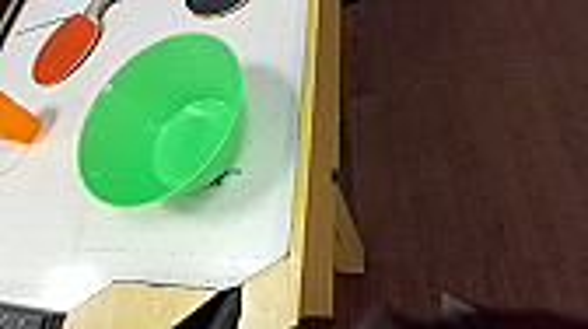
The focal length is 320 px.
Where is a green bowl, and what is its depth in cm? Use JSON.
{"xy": [162, 117], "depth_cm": 41.7}
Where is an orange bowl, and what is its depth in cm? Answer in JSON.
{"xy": [15, 117], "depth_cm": 49.5}
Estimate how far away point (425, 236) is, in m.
0.956
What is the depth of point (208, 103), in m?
0.411
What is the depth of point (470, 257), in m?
0.893
